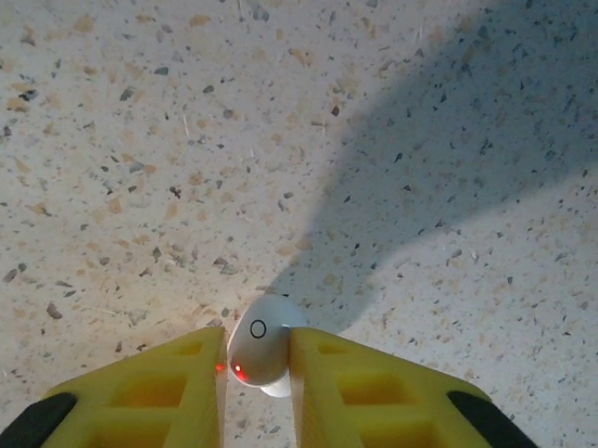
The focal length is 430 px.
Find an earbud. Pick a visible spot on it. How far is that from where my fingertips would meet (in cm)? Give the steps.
Where the fingertips would meet: at (258, 349), depth ≈ 9.3 cm
Earbud: at (258, 344), depth ≈ 9.5 cm
Ahead = object depth - fingertip depth = 9.5 - 9.3 = 0.2 cm
Right of the fingertips ≈ 0.0 cm
Down from the fingertips ≈ 0.0 cm
Distance = √(ahead² + right² + down²) = √(0.2² + 0.0² + 0.0²) = 0.2 cm
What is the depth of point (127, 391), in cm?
7.0
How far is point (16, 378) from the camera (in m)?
0.090
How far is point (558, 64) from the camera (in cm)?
11.6
